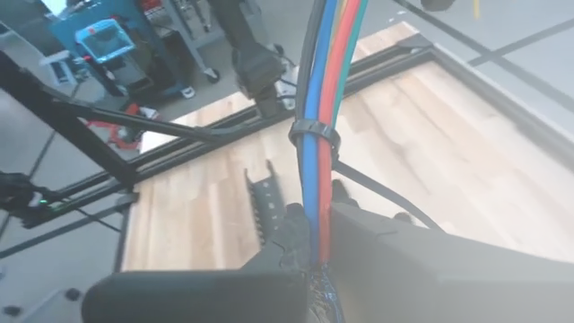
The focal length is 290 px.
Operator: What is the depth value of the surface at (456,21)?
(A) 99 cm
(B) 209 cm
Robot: B
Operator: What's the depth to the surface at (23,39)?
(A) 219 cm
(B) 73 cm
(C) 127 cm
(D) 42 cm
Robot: A
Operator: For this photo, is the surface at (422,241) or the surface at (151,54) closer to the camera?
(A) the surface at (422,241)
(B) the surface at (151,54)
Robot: A
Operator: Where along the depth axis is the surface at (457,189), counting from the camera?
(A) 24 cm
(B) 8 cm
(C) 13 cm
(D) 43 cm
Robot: D
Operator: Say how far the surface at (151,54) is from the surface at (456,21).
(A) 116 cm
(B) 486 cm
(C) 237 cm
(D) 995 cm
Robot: C
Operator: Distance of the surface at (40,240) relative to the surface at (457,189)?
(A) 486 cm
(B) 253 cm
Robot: B
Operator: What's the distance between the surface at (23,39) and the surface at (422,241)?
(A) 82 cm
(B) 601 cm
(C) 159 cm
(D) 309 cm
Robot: D
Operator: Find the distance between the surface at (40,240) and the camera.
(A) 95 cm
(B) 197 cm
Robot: B
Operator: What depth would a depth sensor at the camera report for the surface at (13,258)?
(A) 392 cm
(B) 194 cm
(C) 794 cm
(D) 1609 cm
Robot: B
